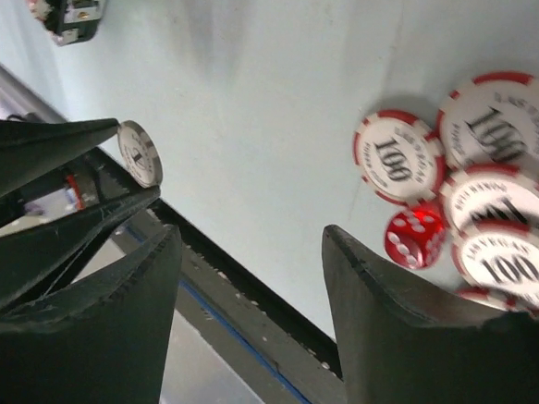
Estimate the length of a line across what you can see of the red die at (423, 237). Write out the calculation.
True size ≈ 2.3 cm
Endpoints: (385, 237), (446, 237)
Apparent size = 446 − 385 = 61 px
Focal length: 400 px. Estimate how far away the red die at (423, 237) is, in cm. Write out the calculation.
Distance from the camera = focal length × true size ÷ apparent size = 400 × 2.3 ÷ 61 = 15.1 cm
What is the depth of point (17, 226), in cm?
47.5
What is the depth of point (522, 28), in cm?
11.1
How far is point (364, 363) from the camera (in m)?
0.09
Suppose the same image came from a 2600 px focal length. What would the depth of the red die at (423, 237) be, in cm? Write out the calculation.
Distance from the camera = focal length × true size ÷ apparent size = 2600 × 2.3 ÷ 61 = 98.0 cm
